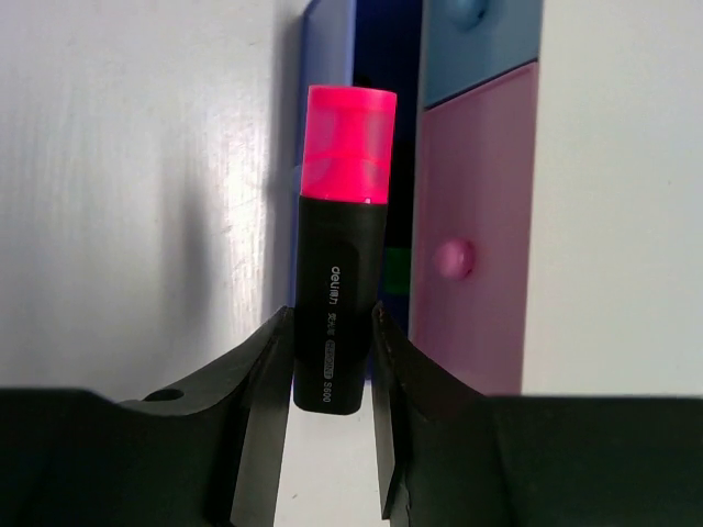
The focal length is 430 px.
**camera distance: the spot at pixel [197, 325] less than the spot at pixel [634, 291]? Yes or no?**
No.

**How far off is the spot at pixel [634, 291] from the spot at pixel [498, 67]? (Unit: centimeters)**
11.5 cm.

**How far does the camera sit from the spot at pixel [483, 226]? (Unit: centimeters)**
18.0 cm.

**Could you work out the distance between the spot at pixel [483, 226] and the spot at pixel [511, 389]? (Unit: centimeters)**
6.6 cm.

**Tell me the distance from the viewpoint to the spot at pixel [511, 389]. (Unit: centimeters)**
16.8 cm.

